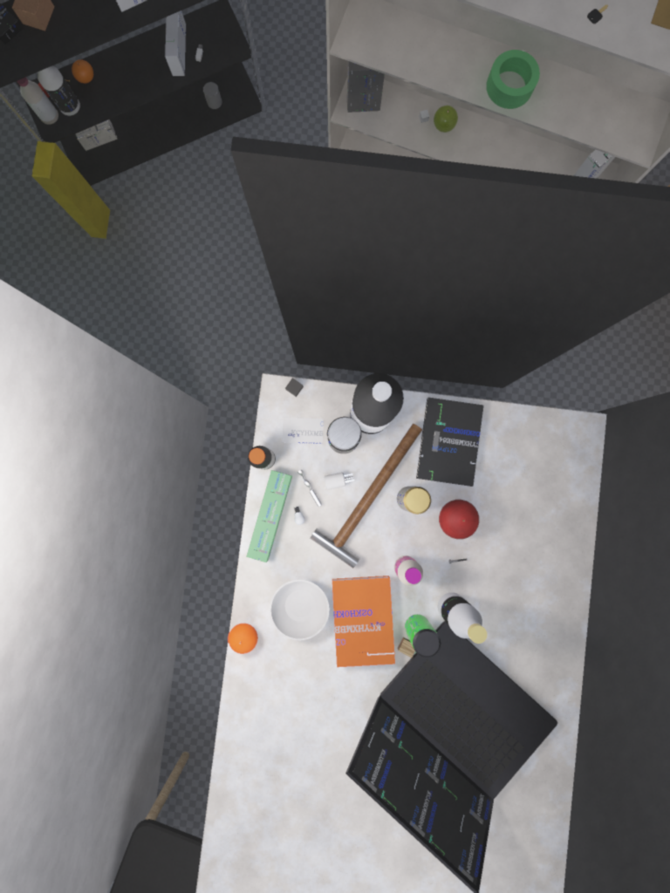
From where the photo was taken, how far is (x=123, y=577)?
149.3cm

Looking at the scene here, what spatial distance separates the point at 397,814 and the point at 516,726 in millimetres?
317

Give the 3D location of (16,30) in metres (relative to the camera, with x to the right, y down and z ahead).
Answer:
(-0.901, -1.177, 1.682)

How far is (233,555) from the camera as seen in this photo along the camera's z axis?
2176 millimetres

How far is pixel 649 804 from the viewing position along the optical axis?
37.46 inches

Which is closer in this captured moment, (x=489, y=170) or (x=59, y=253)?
(x=489, y=170)

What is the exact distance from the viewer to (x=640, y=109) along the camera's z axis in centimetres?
143.1

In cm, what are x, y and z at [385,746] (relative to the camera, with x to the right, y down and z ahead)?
(9.6, 57.6, 114.6)

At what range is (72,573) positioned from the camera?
1189mm

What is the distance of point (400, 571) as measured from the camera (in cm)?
115.8

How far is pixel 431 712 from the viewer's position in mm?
1222

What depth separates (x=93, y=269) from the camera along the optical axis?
2244 millimetres

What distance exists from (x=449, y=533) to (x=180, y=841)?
1.237 m

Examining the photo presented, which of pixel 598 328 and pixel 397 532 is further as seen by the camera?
pixel 598 328

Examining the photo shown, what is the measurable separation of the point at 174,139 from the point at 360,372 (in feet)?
3.755

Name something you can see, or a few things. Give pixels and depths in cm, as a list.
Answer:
- block (406, 647): 122.2 cm
- bottle (461, 617): 108.2 cm

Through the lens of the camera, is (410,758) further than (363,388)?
Yes

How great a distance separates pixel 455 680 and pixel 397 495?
0.397 metres
